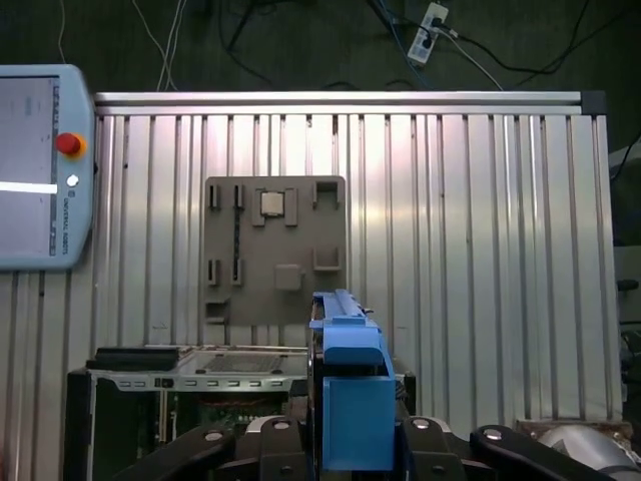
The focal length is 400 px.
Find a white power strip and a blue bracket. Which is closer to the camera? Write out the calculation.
White power strip: pixel (419, 54), depth ≈ 146.9 cm
Blue bracket: pixel (359, 403), depth ≈ 11.5 cm
Comparison: 11.5 < 146.9
Answer: blue bracket
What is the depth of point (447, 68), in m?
1.48
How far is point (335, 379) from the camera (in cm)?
11.5
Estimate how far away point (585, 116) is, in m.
0.61
